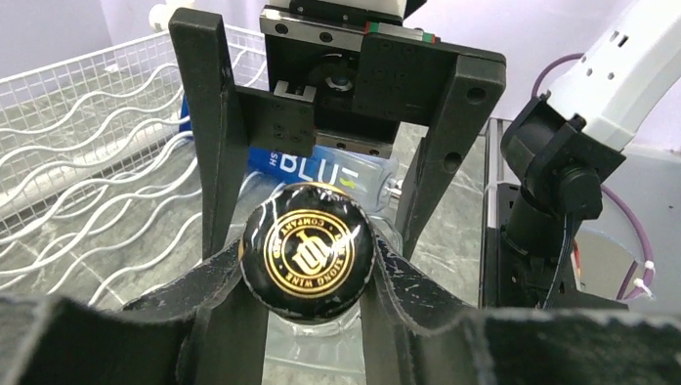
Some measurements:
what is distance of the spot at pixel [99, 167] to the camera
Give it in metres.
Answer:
0.497 m
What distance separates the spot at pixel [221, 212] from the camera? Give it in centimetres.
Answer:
21.1 cm
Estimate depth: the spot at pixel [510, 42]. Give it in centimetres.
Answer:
60.1 cm
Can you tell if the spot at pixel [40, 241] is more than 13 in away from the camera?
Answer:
Yes
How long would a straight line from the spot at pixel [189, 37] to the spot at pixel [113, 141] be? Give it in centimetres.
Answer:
41.4 cm
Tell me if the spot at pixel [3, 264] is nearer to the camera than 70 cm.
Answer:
Yes
